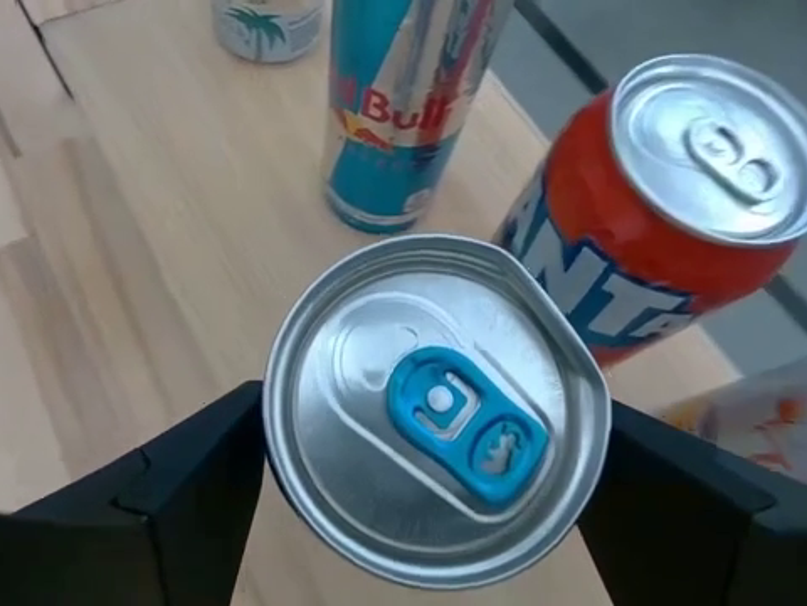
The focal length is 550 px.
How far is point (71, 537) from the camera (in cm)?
4.6
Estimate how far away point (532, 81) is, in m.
1.53
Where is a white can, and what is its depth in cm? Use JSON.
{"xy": [268, 31], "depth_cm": 26.4}
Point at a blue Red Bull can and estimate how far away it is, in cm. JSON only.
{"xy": [412, 44], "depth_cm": 15.4}
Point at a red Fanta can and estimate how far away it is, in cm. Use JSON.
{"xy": [678, 192], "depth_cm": 12.3}
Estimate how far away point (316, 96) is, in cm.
28.1
